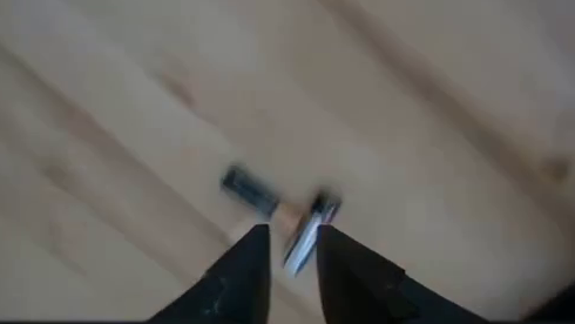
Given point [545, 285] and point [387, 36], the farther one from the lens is point [545, 285].
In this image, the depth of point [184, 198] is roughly twenty-two centimetres.
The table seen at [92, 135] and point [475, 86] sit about twenty-one centimetres from each other.
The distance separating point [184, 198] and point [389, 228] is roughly twelve centimetres.
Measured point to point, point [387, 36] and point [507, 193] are ten centimetres apart.
